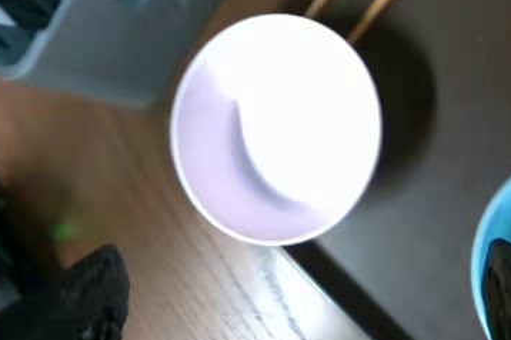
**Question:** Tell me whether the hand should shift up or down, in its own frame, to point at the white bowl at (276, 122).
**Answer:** The gripper should go down.

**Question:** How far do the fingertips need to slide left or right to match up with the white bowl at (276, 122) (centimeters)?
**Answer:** Something like 1.3 centimeters to the left.

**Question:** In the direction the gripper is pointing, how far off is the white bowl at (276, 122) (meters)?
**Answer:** 0.188 meters from the fingertips.

